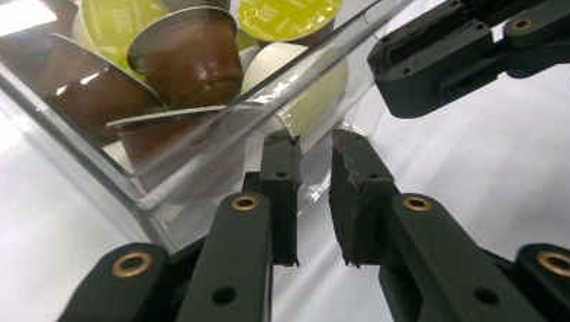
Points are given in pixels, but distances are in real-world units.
- How distant is the point at 332,311 from the point at 58,187? No need to be exact.
- 176 mm
- Which is the closer of the two, the point at 211,71 or the point at 58,187?
- The point at 211,71
- is the point at 332,311 nearer to camera compared to the point at 519,225
Write 1 for yes and 0 for no.
- 1
- Is the camera more than 500 mm away from the point at 7,142? Write 1 for yes and 0 for no.
- 0
- What's the camera's distance to the point at 325,247? No need to be exact.
- 178 mm
- Find the distance between the point at 535,48 and the camera. No need to be exact.
- 96 mm
